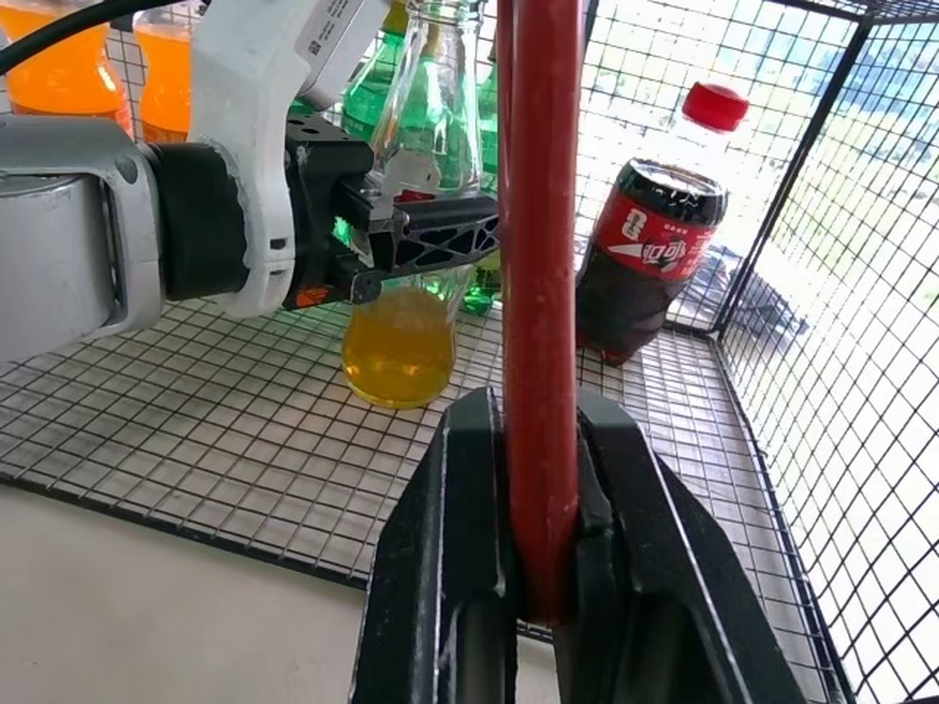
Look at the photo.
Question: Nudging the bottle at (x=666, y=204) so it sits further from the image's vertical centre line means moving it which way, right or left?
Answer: right

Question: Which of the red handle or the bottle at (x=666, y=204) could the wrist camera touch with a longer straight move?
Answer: the bottle

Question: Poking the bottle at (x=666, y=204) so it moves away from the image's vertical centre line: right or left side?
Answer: left

